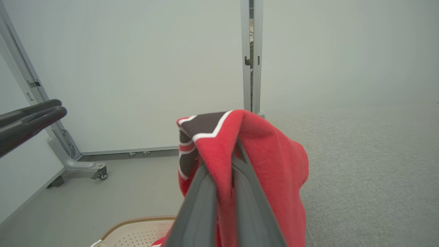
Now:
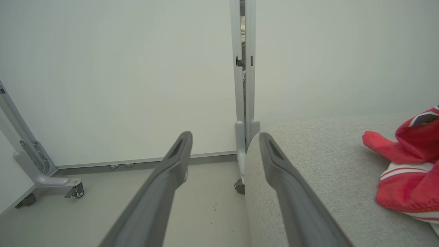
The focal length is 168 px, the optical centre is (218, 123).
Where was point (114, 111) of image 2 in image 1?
[136, 103]
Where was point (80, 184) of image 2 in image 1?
[104, 167]
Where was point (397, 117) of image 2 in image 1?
[381, 108]
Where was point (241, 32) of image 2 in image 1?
[250, 33]
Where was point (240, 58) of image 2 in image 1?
[248, 58]
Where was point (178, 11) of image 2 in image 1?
[195, 17]
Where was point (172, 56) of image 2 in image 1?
[189, 56]
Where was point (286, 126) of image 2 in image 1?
[287, 115]
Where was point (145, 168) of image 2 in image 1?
[160, 156]
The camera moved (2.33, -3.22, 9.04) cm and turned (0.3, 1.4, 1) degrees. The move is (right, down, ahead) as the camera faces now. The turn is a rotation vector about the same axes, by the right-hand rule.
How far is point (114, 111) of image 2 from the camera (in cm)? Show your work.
Same point in image 1: (136, 103)
Lens distortion: small
With the camera's turn undone = (136, 103) rotated by (-0.3, -1.4, -1) degrees = (131, 105)
Parallax in x = 131 − 114 = 17 px
Pixels from centre = 131 − 218 = -87 px
Depth = (focal length × move right − pixels from centre × move ahead) ÷ parallax = (168 × 2.33 − (-87) × 9.04) ÷ 17 = (391.44 − (-786.48)) ÷ 17 = 1177.92 ÷ 17 = 69.3 cm
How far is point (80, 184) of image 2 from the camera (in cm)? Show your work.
Same point in image 1: (104, 167)
Lens distortion: too large to triangulate
Estimated depth ≈ 72.1 cm
